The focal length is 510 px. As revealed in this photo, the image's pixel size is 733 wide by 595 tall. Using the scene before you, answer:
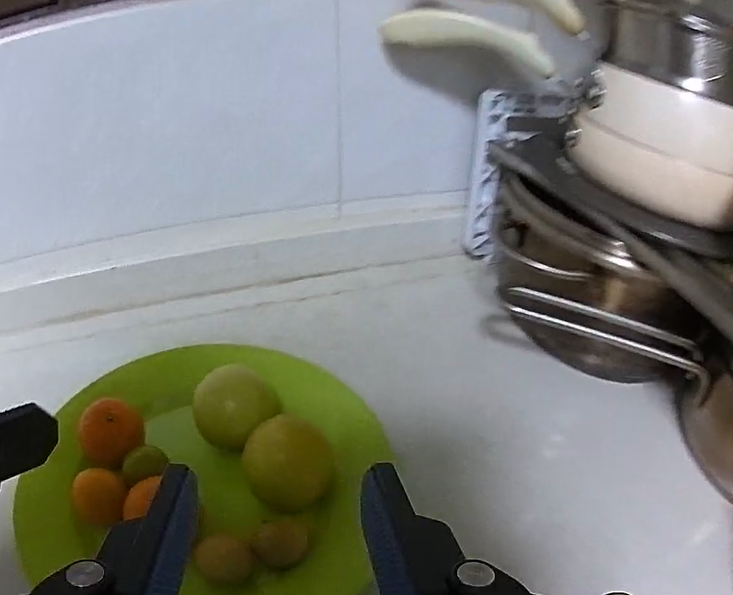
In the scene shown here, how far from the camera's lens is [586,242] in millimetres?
324

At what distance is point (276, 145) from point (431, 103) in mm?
141

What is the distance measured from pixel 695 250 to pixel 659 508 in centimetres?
16.5

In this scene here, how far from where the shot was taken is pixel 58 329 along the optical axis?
15.25 inches

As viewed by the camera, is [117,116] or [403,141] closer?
[117,116]

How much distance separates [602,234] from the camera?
1.056ft

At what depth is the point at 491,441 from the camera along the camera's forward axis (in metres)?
0.324

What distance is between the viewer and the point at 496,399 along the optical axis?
35.5cm

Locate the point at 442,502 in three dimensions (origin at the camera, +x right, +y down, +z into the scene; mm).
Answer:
(48, 119, 283)

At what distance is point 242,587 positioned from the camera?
0.221 metres

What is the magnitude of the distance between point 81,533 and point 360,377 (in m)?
0.216

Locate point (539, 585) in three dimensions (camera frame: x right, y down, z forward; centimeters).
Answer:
(10.1, 15.3, 23.9)

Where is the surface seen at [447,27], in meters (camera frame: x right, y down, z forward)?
(0.066, -0.198, 0.338)

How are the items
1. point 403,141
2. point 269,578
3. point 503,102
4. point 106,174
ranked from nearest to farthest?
point 269,578 < point 106,174 < point 503,102 < point 403,141

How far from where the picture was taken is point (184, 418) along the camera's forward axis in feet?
1.030

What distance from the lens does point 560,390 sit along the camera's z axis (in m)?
0.366

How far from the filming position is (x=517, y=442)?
324 mm

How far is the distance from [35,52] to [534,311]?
39.4 centimetres

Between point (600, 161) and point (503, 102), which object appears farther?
point (503, 102)

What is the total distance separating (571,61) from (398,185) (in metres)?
0.195

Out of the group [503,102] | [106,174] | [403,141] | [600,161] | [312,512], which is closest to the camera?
[312,512]

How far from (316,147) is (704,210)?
12.02 inches
